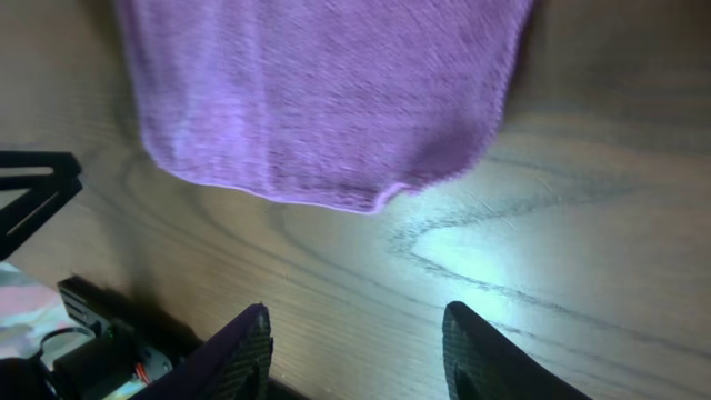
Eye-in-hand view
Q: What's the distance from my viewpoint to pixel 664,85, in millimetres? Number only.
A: 121
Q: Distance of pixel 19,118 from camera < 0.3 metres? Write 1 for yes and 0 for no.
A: 0
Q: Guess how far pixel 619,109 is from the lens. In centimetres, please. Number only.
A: 12.9
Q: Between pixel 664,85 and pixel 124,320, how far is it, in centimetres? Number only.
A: 50.4
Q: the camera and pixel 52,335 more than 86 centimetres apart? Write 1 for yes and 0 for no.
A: 0
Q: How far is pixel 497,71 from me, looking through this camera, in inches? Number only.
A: 5.8
